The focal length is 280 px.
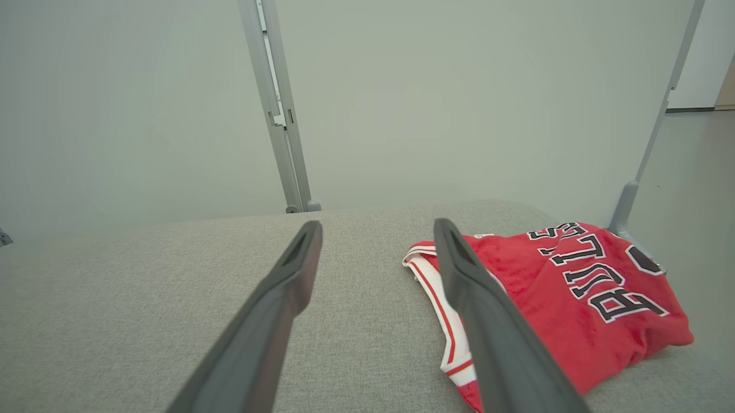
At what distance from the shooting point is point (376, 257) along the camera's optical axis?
1.198ft

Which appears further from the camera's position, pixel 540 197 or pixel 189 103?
pixel 540 197

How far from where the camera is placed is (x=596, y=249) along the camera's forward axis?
11.01 inches

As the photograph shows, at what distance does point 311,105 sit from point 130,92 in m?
0.448

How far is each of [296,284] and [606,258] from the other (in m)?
0.325

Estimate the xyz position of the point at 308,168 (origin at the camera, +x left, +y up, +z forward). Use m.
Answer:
(0.162, 0.104, 0.789)

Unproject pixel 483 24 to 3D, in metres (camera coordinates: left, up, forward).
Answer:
(-0.266, 0.411, 0.628)

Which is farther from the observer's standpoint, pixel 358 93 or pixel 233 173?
pixel 233 173

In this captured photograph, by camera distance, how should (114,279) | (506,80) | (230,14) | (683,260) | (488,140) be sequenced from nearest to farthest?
(114,279), (230,14), (506,80), (488,140), (683,260)

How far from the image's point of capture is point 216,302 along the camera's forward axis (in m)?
0.314

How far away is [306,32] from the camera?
0.638m

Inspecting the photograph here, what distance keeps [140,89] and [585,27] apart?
106.6 centimetres

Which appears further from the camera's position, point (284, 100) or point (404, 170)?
point (404, 170)

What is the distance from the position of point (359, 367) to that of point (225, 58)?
2.334 feet

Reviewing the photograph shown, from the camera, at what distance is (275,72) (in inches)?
26.59

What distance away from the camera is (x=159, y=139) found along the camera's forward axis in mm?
732

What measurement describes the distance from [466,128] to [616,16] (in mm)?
408

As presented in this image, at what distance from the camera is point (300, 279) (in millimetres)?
85

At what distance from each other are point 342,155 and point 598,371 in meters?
0.669

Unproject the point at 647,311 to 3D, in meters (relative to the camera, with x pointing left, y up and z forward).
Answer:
(-0.236, -0.089, 0.227)

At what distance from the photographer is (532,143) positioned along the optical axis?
2.467 feet

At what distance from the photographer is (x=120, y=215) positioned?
833 millimetres

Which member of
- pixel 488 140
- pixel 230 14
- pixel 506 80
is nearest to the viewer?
pixel 230 14
